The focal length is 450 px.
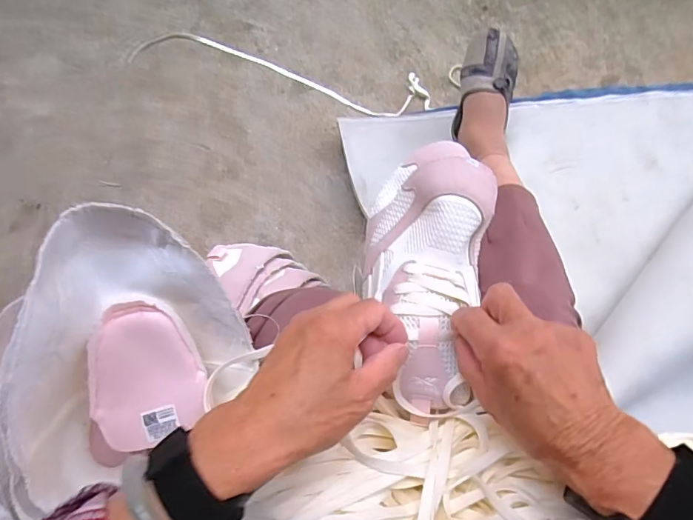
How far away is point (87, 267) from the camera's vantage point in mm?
294

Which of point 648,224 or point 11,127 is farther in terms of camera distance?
point 11,127

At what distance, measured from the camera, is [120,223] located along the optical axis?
0.958 feet

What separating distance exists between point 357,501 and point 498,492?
97 millimetres

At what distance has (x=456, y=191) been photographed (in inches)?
13.62

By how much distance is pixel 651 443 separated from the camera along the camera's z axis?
0.250 metres

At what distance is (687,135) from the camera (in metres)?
0.776

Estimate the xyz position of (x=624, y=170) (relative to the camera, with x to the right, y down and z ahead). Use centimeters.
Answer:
(47.7, -15.4, 76.5)

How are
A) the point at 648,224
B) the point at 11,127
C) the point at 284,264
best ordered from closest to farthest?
the point at 284,264
the point at 648,224
the point at 11,127

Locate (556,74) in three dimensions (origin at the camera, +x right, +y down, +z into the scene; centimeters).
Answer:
(38.9, -34.4, 82.7)

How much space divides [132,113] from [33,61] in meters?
0.260

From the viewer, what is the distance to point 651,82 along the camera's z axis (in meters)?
0.828

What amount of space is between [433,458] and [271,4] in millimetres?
903

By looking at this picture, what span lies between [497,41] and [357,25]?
323 mm

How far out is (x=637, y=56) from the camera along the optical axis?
839 millimetres

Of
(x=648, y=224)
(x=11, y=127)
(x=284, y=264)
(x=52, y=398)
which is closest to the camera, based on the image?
(x=52, y=398)

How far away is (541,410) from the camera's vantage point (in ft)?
0.865

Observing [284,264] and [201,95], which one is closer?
[284,264]

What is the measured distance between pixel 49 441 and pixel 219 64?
750mm

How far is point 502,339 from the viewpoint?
276mm

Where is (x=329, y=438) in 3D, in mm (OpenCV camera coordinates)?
(-9, 97, 244)

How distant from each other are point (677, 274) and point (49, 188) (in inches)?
40.61

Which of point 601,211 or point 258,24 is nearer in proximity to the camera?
point 601,211
